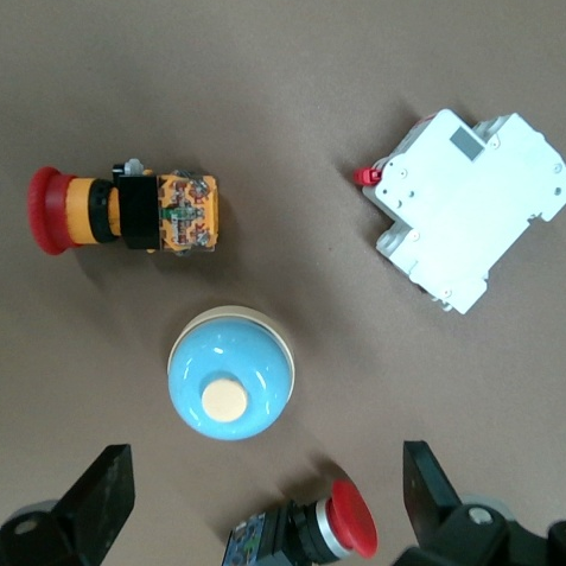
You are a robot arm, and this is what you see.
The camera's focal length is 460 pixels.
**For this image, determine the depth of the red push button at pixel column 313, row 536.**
22.6 cm

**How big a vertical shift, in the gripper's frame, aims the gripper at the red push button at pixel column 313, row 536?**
7.3 cm down

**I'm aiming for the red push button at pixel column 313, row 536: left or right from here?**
right

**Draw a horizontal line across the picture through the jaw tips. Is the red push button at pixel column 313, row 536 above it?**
no

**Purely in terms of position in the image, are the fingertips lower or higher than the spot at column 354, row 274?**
lower

